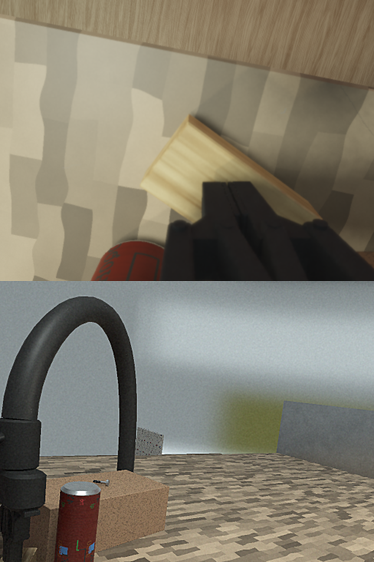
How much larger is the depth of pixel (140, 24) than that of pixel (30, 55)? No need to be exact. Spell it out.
eighty-five centimetres
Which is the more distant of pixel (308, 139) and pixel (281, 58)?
pixel (281, 58)
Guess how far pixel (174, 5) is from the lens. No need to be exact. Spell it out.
ninety-seven centimetres
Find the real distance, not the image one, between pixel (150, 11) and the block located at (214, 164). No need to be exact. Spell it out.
ninety-seven centimetres
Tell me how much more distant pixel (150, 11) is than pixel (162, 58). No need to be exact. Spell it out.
eighty-three centimetres
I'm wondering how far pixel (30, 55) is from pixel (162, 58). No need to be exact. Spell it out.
seven centimetres
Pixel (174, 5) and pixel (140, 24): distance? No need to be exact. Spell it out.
fourteen centimetres
